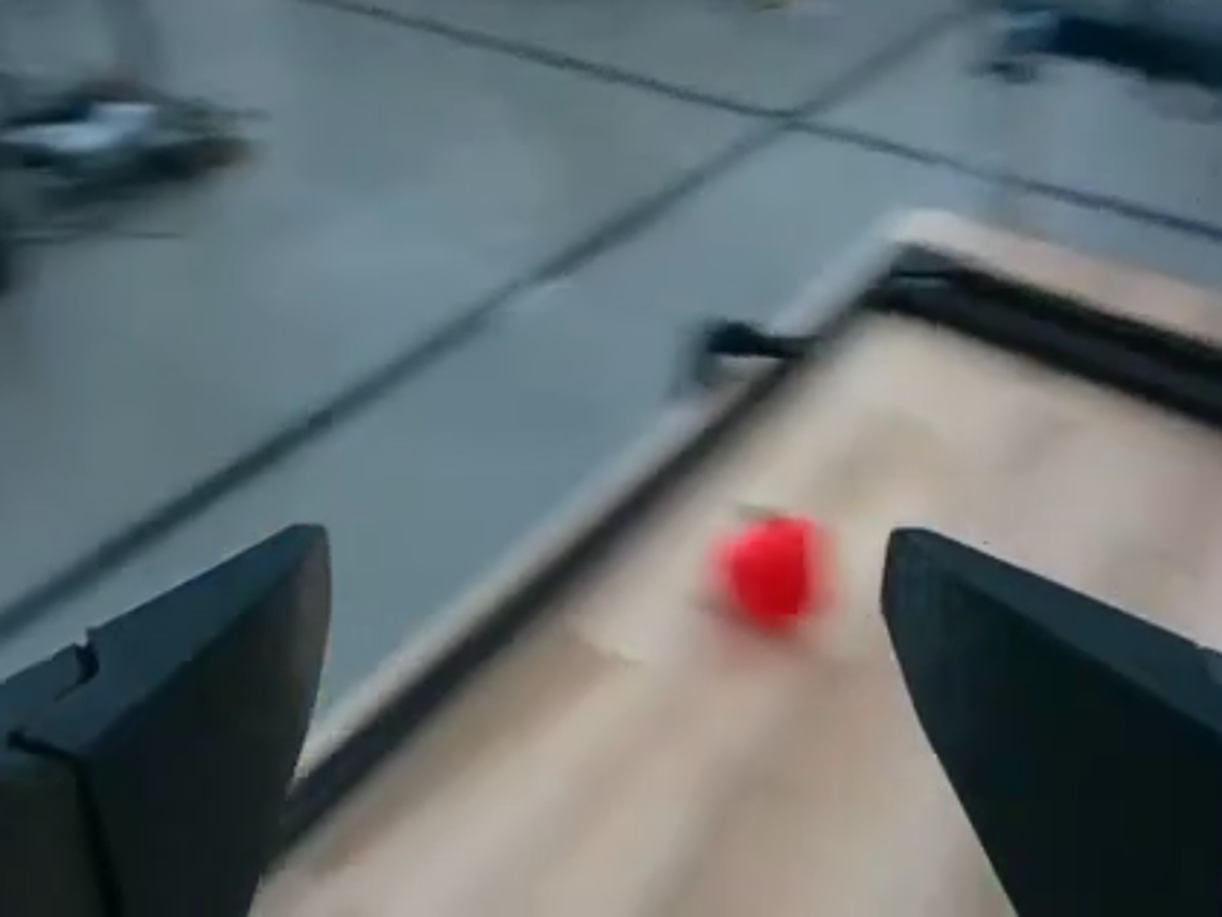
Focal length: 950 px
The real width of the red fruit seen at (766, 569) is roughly 4.7 cm.
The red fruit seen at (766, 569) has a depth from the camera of 47.7 cm.
